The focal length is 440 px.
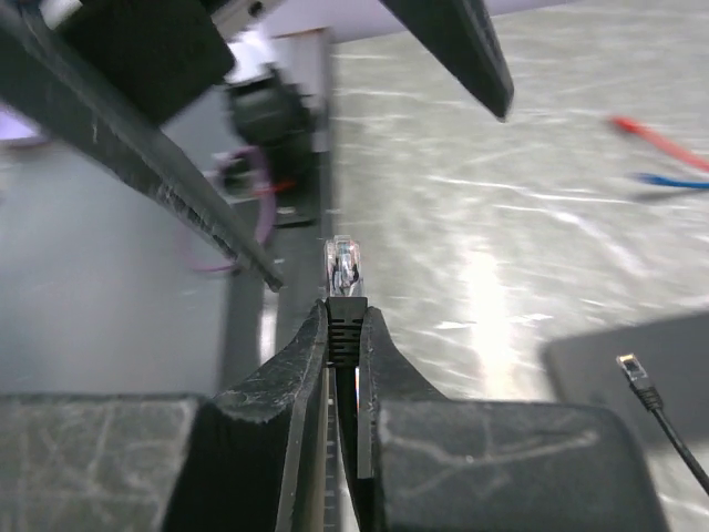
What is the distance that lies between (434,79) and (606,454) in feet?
2.193

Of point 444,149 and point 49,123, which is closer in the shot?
point 49,123

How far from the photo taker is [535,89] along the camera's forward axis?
58.9 cm

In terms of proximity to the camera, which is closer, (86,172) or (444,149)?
(444,149)

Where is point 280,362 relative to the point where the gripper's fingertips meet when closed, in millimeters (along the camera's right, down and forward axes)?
(-12, 3, -54)

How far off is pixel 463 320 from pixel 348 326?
0.337 m

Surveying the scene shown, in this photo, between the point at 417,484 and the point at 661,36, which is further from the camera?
the point at 661,36

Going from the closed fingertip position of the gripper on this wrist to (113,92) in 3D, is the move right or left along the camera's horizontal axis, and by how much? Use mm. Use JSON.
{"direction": "left", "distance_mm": 61}

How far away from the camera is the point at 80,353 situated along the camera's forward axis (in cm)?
49.7

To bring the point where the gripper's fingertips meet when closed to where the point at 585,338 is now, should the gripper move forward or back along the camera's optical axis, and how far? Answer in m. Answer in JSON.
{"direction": "forward", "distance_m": 0.244}

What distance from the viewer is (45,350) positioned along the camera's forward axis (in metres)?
0.506

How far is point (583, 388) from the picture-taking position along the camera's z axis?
0.373 meters

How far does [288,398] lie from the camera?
75 mm

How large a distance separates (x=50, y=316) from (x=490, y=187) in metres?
0.558

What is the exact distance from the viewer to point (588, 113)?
1.817 ft

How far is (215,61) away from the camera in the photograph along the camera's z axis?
5.68 inches

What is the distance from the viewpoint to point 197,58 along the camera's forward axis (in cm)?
13.8

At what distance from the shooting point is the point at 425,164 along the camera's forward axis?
0.555 meters

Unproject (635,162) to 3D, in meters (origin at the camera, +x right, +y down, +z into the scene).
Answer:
(0.320, -0.119, 0.507)

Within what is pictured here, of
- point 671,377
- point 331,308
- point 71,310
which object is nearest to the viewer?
point 331,308

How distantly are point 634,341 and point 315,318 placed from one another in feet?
1.201

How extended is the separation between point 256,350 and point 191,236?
0.188 m

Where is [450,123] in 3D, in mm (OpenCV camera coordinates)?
(117, -188, 584)

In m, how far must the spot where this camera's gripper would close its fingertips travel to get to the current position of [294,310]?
0.340

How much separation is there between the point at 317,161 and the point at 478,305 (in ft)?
0.941

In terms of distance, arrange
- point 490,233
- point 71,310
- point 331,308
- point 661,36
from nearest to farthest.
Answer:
point 331,308 → point 490,233 → point 71,310 → point 661,36

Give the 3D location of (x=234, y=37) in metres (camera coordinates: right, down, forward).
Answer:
(-0.045, -0.079, 0.151)
